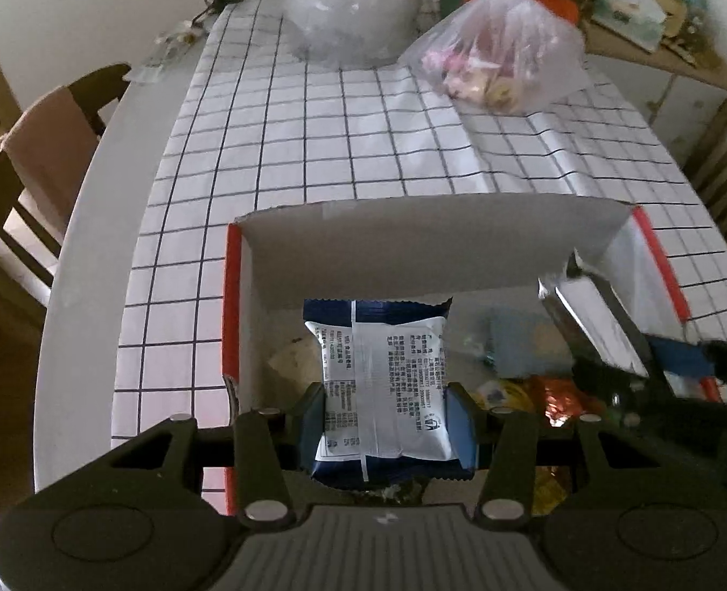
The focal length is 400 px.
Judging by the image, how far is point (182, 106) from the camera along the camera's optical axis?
0.45 metres

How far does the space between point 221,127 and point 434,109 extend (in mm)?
252

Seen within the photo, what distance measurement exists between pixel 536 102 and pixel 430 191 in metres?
0.22

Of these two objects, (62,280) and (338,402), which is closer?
(338,402)

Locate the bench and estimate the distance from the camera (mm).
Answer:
(93,237), 347 mm

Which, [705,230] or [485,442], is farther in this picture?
[705,230]

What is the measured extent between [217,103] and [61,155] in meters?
0.31

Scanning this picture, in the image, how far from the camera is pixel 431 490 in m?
0.23

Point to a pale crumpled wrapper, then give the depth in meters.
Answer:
(293, 361), 0.230 meters

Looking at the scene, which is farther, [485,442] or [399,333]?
[399,333]

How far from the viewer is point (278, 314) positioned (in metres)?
0.30

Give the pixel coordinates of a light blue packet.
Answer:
[525, 341]

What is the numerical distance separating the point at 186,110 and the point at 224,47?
165 millimetres

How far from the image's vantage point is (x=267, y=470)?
72 millimetres

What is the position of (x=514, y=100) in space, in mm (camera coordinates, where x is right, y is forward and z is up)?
(182, 430, 241)

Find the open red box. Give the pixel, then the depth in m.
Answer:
[230,303], 0.197 m

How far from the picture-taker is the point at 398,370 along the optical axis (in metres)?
0.15

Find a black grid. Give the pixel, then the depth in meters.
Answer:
(335, 141), 0.408 meters

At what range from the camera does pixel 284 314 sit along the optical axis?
0.992 feet

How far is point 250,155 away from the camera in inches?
15.64

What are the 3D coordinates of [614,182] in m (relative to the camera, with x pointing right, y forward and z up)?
(0.293, 0.394, 0.133)

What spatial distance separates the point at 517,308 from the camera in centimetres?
31.0

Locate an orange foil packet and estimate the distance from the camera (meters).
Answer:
(557, 399), 0.247 meters
